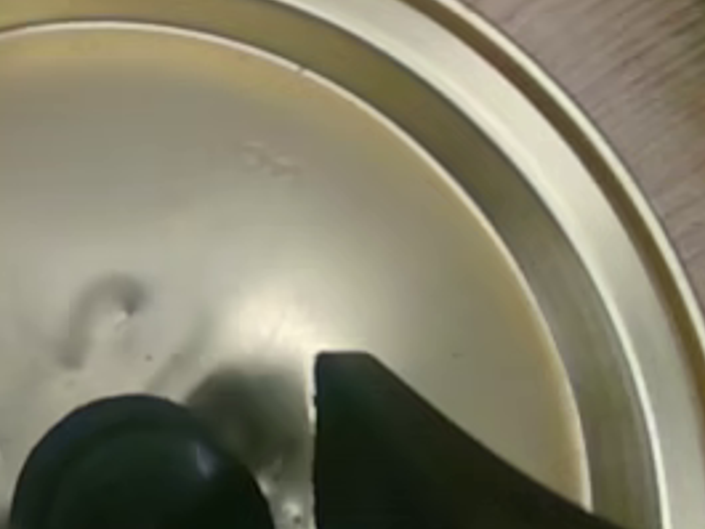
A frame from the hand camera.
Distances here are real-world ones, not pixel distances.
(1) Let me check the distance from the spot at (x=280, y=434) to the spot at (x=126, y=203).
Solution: 37mm.
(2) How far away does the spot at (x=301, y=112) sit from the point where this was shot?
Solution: 152mm.
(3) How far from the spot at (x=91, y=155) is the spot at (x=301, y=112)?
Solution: 32mm.
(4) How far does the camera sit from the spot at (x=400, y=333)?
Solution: 152mm.
